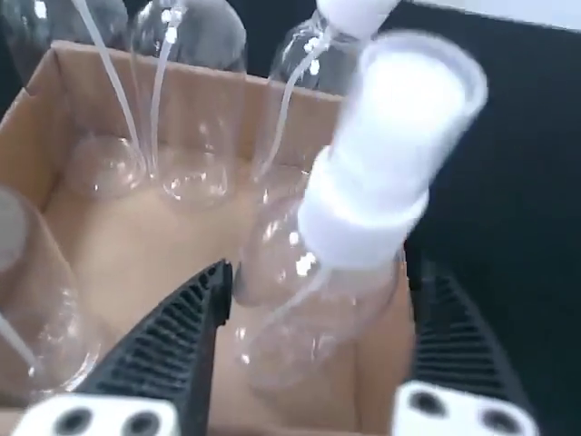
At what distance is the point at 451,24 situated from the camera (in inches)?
12.91

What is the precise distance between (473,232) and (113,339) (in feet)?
0.605

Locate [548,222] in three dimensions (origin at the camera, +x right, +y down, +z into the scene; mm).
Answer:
(149, 6, 234)

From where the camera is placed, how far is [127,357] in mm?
90

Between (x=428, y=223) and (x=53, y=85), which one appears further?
(x=428, y=223)

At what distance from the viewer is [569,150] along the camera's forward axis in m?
0.268

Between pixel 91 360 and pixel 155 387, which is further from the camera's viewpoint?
pixel 91 360

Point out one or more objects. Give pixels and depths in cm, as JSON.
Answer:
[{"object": "box", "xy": [146, 246], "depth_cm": 18.7}]

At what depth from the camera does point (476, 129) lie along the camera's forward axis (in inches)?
10.54

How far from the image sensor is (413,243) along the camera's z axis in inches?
8.48

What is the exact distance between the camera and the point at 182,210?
19.8 cm

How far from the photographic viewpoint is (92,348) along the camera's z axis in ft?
0.520

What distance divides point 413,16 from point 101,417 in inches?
13.49

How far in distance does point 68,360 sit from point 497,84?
1.013ft

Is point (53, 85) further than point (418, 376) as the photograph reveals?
Yes

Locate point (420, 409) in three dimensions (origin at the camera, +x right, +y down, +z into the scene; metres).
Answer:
(0.025, 0.037, 0.077)

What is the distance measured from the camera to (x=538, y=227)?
23.1 centimetres

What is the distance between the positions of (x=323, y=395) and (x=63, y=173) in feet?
0.490
